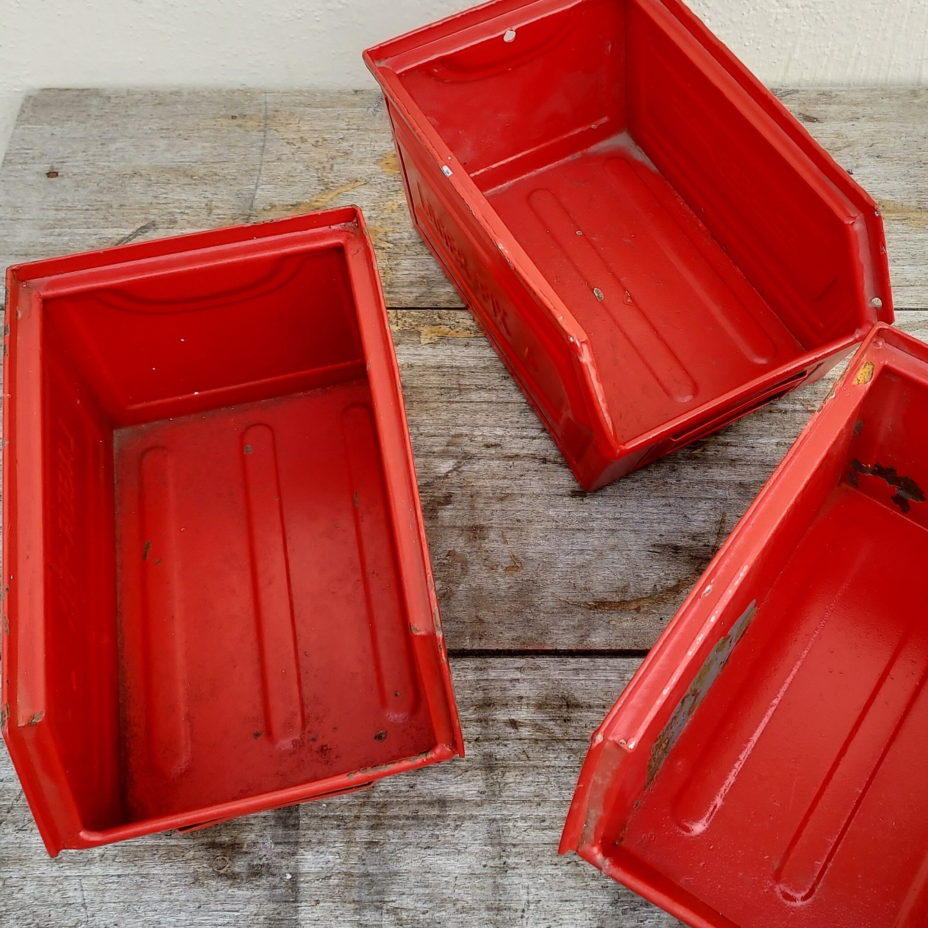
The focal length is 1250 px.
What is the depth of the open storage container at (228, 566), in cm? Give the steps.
Endpoints: (137, 243), (232, 819)
True size ≈ 24.5 cm
Size in the image = √((232 - 137)² + (819 - 243)²) = 584 px
Distance from the camera = focal length · true size / size in the image = 1250 · 24.5 / 584 = 52.4 cm
